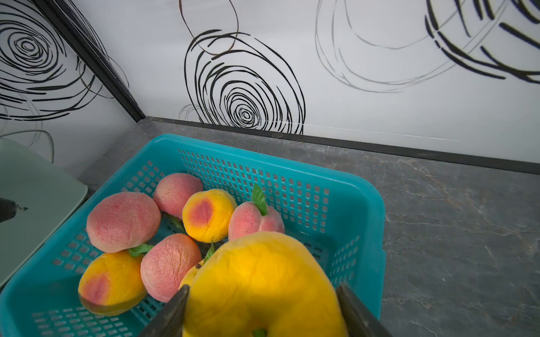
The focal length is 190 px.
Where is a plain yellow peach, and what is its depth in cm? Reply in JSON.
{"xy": [263, 280], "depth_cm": 7.7}
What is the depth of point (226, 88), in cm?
44.0
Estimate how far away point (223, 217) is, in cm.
25.3
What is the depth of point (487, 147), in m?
0.292
